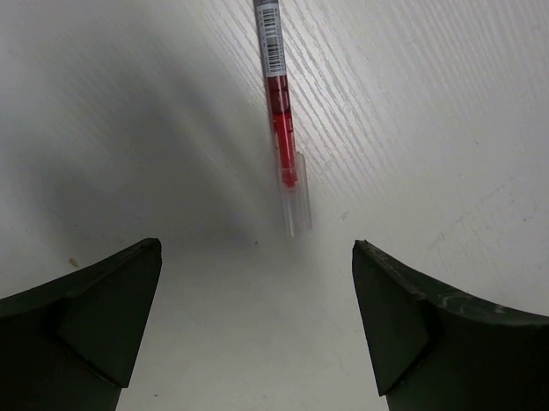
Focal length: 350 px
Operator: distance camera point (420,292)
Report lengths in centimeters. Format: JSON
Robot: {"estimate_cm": 8.9}
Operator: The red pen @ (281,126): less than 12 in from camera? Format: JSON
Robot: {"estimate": true}
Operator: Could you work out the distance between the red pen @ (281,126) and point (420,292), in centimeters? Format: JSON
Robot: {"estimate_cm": 10.6}
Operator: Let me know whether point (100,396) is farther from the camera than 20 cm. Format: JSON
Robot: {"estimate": false}
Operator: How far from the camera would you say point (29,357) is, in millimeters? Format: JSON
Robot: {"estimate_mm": 68}
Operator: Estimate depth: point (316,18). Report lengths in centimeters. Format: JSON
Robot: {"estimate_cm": 16.0}
